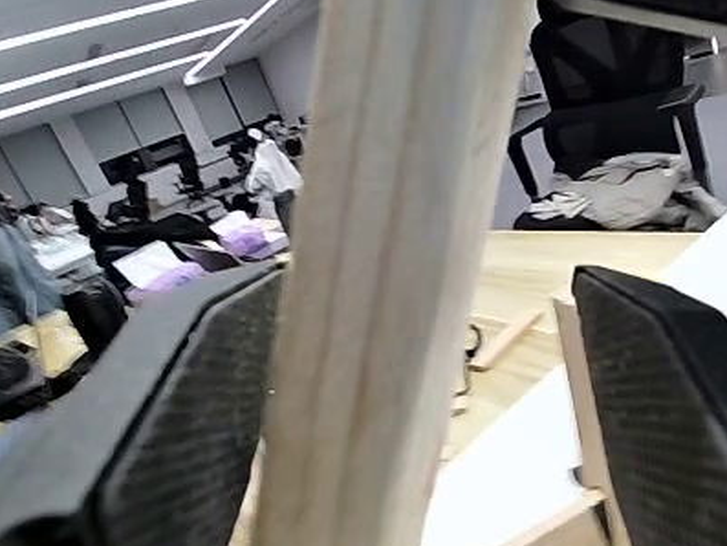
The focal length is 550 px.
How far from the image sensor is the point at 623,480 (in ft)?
0.256

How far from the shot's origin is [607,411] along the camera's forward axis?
0.274 ft

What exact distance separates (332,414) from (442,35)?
4.8 centimetres

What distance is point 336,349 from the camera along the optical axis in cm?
6.9

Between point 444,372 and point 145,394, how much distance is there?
0.035 metres

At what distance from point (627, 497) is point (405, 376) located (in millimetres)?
39

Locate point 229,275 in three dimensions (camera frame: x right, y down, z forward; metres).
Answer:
(-0.020, 0.000, 0.086)

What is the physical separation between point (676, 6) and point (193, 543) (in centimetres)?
11.9

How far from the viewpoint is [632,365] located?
0.242 feet

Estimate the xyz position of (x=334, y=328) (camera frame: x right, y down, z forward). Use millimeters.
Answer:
(-3, 7, 68)

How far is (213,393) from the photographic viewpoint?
0.075m

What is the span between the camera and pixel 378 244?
6.8 centimetres

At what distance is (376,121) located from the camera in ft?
0.220

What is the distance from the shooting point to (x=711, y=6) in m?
0.097

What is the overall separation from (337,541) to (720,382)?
0.168 ft

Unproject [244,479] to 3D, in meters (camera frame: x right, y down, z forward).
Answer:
(-0.017, 0.030, 0.084)

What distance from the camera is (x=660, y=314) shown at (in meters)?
0.068
